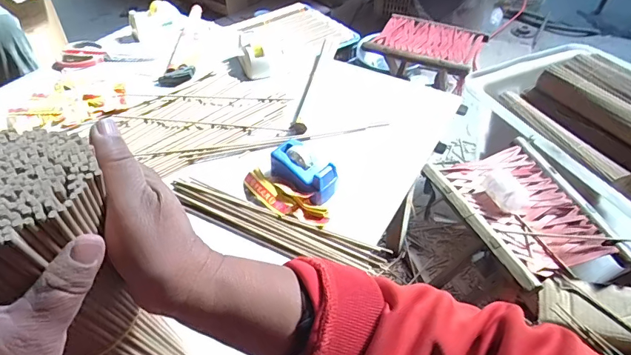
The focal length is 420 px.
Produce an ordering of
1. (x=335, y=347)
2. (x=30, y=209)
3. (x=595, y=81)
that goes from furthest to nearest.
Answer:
(x=595, y=81) → (x=335, y=347) → (x=30, y=209)

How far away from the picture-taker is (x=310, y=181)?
1.920ft

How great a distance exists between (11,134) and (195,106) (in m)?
0.552

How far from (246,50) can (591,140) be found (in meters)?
0.757

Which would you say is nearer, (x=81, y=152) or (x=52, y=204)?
(x=52, y=204)

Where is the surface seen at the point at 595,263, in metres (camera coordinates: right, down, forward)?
(0.496, 0.152, 0.751)

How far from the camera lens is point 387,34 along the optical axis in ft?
4.384

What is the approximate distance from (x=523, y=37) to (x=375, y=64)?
0.762 metres

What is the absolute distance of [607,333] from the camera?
672 millimetres

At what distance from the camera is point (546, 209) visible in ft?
2.523

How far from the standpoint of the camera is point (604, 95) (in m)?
0.967

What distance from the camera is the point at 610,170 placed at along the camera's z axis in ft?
2.762

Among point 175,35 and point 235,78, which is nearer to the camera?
point 235,78

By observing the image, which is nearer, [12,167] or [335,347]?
[12,167]

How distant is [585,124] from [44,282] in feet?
3.400

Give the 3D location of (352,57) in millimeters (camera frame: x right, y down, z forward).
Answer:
(115, -380, 1317)

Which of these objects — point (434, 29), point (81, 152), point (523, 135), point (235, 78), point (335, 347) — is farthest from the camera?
point (434, 29)

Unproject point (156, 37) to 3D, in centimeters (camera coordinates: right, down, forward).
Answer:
(-36.4, -32.0, 94.3)

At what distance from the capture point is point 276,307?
241 millimetres

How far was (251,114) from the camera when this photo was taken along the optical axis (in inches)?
29.06

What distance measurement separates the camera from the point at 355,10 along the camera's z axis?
6.562 ft

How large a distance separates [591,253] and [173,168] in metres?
0.700

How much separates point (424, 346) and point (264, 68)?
2.215 ft
